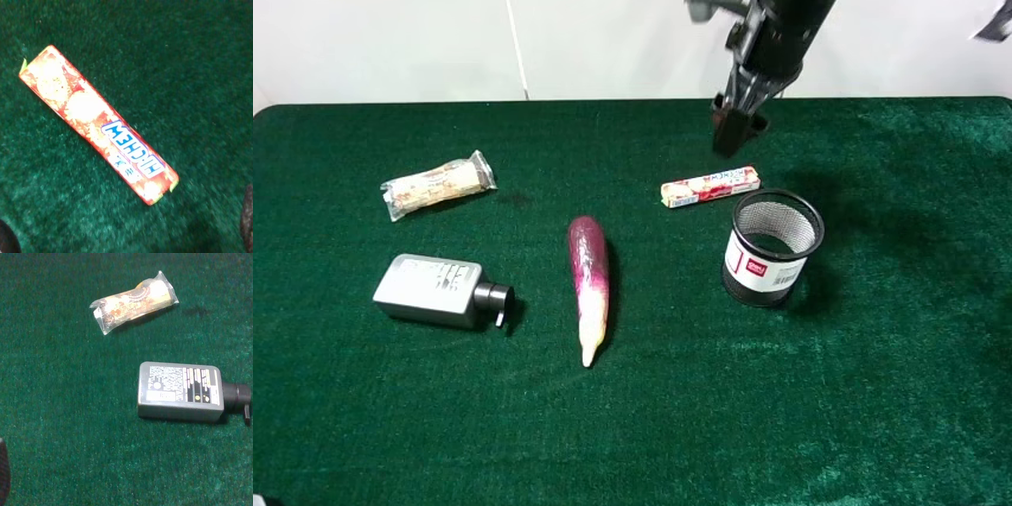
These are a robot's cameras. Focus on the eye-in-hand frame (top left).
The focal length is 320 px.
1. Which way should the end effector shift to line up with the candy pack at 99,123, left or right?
With the gripper as reference, the candy pack at 99,123 sits to the left.
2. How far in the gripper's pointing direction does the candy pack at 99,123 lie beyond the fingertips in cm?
Projected onto the approach axis, the distance from the fingertips to the candy pack at 99,123 comes to 9.5 centimeters.
